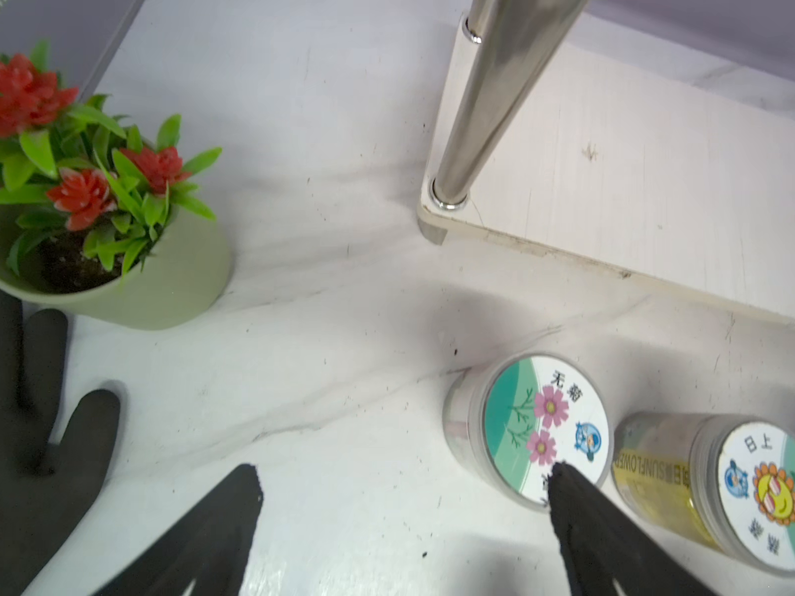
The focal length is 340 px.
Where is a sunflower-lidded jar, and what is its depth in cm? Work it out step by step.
Position in the image: (723, 479)
Endpoints: (699, 542), (754, 416)
Size in the image = sqrt((754 - 699)^2 + (542 - 416)^2) = 137 px
Actual size: about 8.1 cm
Distance from the camera = focal length * actual size / size in the image = 340 * 8.1 / 137 = 20.1 cm
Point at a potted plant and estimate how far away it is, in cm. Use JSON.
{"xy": [94, 234], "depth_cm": 16.6}
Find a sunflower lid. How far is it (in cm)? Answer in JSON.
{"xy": [772, 489], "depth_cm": 20.1}
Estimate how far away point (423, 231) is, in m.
0.306
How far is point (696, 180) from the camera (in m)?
0.287
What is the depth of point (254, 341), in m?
0.264
